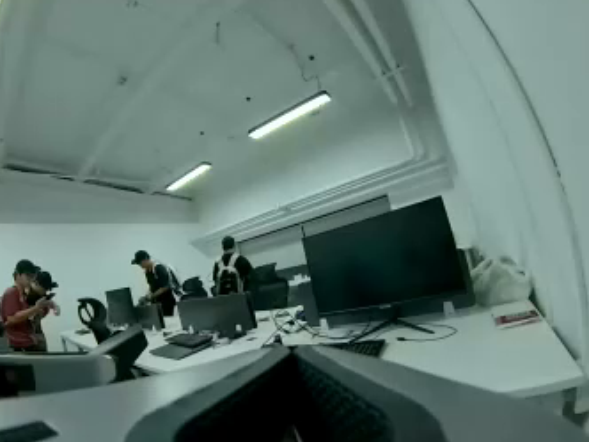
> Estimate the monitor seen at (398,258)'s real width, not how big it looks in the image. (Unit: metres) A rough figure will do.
0.37
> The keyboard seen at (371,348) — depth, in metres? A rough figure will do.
0.81
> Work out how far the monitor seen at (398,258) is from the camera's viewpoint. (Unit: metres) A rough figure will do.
0.95
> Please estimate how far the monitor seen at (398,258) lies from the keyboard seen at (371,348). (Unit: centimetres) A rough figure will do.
34
